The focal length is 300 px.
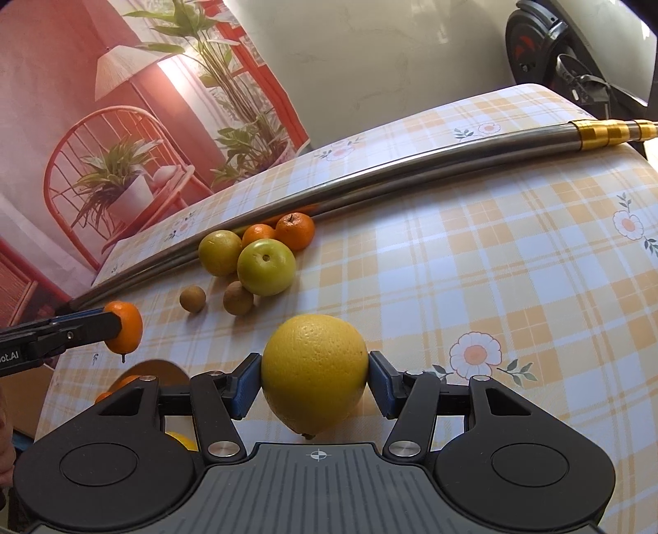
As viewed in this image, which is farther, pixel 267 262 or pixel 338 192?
pixel 338 192

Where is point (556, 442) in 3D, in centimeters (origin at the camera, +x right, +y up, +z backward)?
(5.5, -3.6, -4.7)

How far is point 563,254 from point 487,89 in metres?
1.360

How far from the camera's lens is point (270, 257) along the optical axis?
23.7 cm

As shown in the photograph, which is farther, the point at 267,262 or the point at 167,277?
the point at 167,277

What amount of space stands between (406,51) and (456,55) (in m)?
0.223

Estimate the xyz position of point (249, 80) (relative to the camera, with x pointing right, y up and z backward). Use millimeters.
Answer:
(-235, 740, -899)

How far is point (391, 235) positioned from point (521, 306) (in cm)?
11.9

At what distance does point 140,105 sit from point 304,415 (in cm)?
93.2

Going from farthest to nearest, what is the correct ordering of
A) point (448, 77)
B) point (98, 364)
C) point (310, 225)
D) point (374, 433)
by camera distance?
point (448, 77) → point (98, 364) → point (310, 225) → point (374, 433)

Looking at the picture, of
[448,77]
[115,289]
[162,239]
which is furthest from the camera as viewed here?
[448,77]

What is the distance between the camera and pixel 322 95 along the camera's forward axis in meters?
1.144

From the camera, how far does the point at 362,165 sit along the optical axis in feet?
1.070

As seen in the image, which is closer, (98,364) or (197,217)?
(98,364)

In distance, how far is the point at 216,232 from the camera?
0.966 feet

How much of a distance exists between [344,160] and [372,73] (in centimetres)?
104.2

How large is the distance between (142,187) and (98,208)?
0.464 feet

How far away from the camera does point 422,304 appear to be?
19.3 cm

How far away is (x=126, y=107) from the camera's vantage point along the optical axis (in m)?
0.630

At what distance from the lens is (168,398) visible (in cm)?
8.3

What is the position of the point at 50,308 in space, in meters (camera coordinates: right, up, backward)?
(-0.699, -0.056, -0.588)

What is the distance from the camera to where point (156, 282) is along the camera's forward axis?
15.24 inches

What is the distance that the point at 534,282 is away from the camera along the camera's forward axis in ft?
0.524
